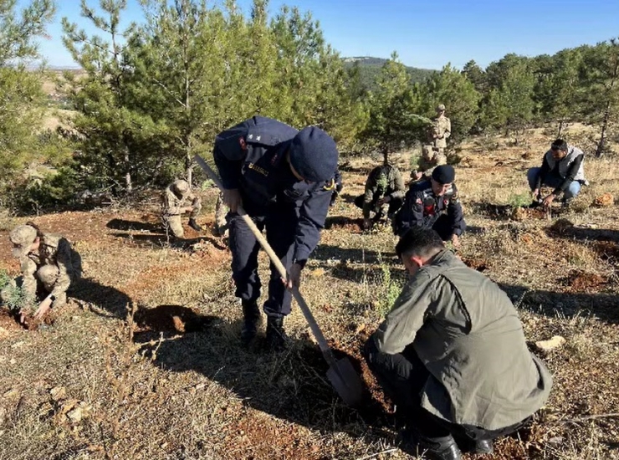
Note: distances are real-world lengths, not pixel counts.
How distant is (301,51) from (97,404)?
14.1 meters

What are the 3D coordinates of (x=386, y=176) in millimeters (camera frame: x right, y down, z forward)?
(1103, -769, 6566)

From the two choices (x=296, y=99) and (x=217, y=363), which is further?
(x=296, y=99)

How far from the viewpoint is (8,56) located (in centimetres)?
949

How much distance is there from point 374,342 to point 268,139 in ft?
4.32

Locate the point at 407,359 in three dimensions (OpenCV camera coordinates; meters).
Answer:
(0.50, 0.66, 2.36)

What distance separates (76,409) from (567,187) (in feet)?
21.1

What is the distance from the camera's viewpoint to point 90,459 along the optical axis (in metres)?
2.30

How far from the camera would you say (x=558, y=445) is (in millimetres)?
2246

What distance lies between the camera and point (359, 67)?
1745 centimetres

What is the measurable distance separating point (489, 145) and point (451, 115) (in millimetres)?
8031

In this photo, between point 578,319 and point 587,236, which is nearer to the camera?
point 578,319

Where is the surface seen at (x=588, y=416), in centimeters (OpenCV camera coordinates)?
(143, 95, 236)

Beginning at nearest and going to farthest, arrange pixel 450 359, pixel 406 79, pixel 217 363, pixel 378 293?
1. pixel 450 359
2. pixel 217 363
3. pixel 378 293
4. pixel 406 79

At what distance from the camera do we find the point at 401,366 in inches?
87.4

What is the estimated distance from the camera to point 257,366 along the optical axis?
3020 mm

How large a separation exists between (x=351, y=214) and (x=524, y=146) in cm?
1685

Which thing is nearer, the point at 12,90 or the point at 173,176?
the point at 12,90

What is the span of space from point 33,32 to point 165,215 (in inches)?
248

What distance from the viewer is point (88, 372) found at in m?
3.04

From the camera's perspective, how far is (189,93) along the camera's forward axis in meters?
8.37

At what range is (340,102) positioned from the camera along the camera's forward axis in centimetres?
1432

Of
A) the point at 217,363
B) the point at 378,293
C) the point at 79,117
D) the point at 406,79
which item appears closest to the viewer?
the point at 217,363
